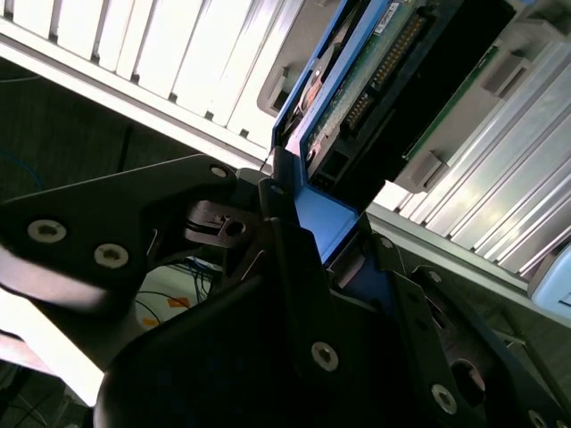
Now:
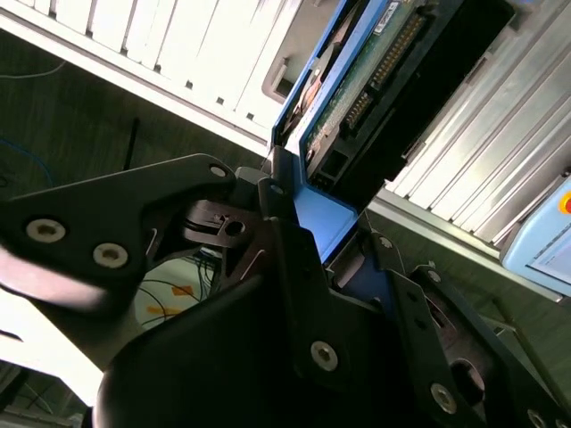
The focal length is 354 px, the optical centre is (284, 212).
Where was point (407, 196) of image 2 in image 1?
[423, 223]
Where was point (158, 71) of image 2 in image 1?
[136, 82]
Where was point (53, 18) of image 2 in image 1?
[9, 19]
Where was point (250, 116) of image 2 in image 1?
[244, 133]
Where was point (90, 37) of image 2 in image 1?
[55, 41]
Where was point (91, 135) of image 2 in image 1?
[82, 141]
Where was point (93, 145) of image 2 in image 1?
[84, 152]
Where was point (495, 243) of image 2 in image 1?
[522, 274]
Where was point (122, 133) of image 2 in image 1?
[115, 139]
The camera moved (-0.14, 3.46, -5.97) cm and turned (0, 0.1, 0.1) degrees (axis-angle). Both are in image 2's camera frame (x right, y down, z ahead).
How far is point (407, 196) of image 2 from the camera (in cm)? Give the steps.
Match in image 1: (423, 223)
Lens distortion: small
Corrected for the turn = (423, 223) rotated by (0, -0.1, -0.1) degrees = (422, 223)
Parallax in y = 223 - 196 = 27 px
Pixels from centre = 223 - 212 = 11 px
Depth = (focal length × move down - pixels from centre × move ahead) / parallax = (354 × 3.46 - 11 × (-5.97)) / 27 = (1224.84 - (-65.67)) / 27 = 1290.51 / 27 = 47.8 cm
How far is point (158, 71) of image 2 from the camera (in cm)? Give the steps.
Match in image 1: (136, 82)
Lens distortion: small
Corrected for the turn = (136, 82) rotated by (0, -0.1, -0.1) degrees = (135, 82)
Parallax in x = 135 - 158 = -23 px
Pixels from centre = 135 - 284 = -149 px
Depth = (focal length × move right - pixels from centre × move ahead) / parallax = (354 × (-0.14) - (-149) × (-5.97)) / (-23) = (-49.56 - 889.53) / (-23) = -939.09 / (-23) = 40.8 cm
